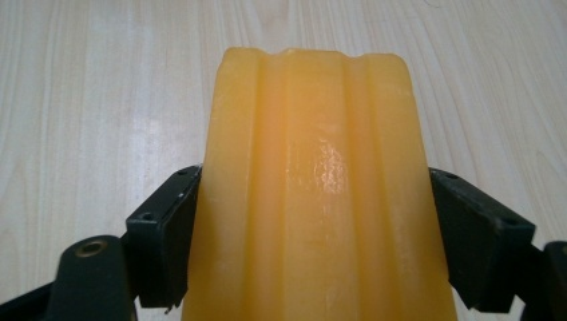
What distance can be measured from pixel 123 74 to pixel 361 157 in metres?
0.195

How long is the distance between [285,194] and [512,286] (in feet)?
0.190

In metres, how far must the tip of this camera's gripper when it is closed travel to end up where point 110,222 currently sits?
0.138

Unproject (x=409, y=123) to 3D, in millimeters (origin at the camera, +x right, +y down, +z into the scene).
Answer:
(40, -12, 92)

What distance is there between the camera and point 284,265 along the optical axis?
0.253ft

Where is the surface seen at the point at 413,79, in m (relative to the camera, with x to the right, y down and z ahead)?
(0.099, -0.061, 0.220)

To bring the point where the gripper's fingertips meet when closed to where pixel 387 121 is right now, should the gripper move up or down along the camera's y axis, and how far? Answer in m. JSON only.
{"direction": "up", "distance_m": 0.019}

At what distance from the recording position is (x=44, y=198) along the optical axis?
18.1 centimetres

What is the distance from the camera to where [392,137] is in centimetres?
9.0

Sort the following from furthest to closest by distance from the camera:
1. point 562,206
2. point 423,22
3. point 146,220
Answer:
point 423,22, point 562,206, point 146,220

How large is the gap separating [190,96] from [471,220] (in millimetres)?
186

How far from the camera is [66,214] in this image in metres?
0.179

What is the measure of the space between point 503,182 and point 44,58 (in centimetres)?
33.8

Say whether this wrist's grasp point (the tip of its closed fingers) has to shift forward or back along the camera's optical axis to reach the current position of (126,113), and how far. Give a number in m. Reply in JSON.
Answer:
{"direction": "forward", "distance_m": 0.089}

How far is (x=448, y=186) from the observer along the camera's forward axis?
79 millimetres

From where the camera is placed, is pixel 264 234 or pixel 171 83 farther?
pixel 171 83

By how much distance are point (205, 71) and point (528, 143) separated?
0.790 feet

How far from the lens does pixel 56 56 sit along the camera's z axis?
8.30 inches

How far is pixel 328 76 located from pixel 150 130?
0.481 ft

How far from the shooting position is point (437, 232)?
0.081 meters

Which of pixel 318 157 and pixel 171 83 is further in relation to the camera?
pixel 171 83

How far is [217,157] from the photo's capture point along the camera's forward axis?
0.284 feet

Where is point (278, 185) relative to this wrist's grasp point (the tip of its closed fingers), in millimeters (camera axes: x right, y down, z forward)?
(-10, 1, -28)

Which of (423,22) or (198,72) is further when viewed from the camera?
(423,22)

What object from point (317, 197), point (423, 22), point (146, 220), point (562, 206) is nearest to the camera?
point (146, 220)

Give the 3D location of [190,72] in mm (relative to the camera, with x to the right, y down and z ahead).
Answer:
(-68, -64, 213)

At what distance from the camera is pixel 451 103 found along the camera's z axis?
215 millimetres
